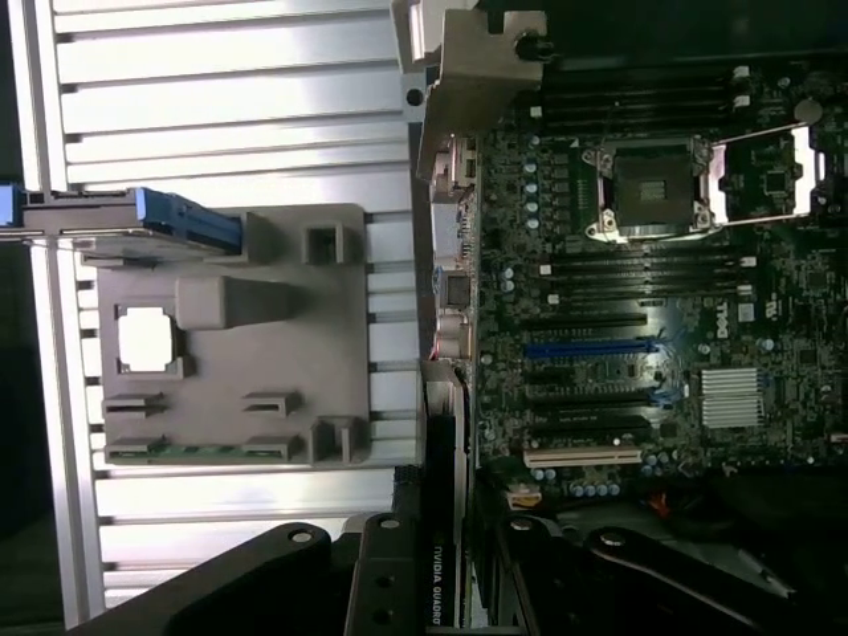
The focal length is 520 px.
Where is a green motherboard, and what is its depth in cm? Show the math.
Pixel: (660, 308)
Endpoints: (660, 77), (660, 475)
Size in pixels = 475 − 77 = 398 px
Actual size ≈ 29.5 cm
Depth = focal length × actual size / size in pixels = 520 × 29.5 / 398 = 38.5 cm
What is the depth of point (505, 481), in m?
0.399
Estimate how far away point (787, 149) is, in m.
0.381
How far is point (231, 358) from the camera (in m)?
0.419
